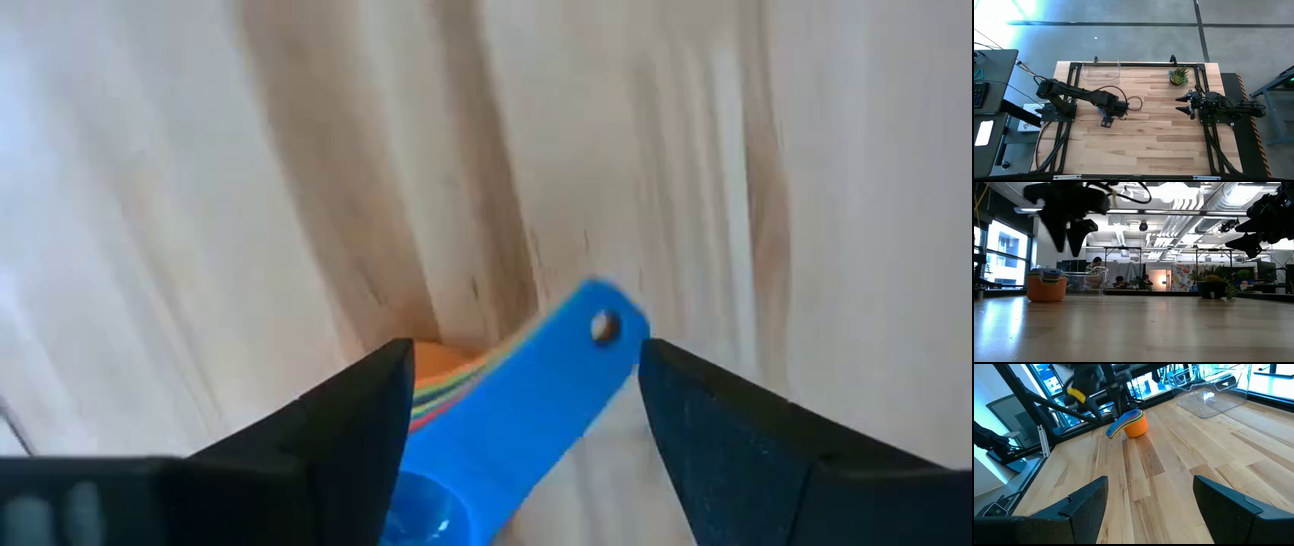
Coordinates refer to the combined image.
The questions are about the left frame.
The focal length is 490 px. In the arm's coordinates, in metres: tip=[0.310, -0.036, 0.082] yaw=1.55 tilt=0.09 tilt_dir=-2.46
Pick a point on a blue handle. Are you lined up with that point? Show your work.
Blue handle: pixel (585, 341)
Spot straight below the gripper: (528, 258)
Error right in the picture ≈ 0.015 m
Error up in the picture ≈ -0.009 m
Picture right, in the arm's axes = (cos(yaw), sin(yaw)) = (cos(1.55), sin(1.55)) = (0.021, 1.000)
Picture up, in the arm's axes = (-sin(yaw), cos(yaw)) = (-1.000, 0.021)
Move = error right × picture right + error up × picture up = 0.015 × (0.021, 1.000) + (-0.009) × (-1.000, 0.021) = (0.009, 0.015) m
Goal = tip + move = (0.310, -0.036) + (0.009, 0.015) = (0.319, -0.021) m
Length of the move = √(0.009² + 0.015²) = 0.017 m
Lined up (within 0.02 m)? 0.017 < 0.02, so yes
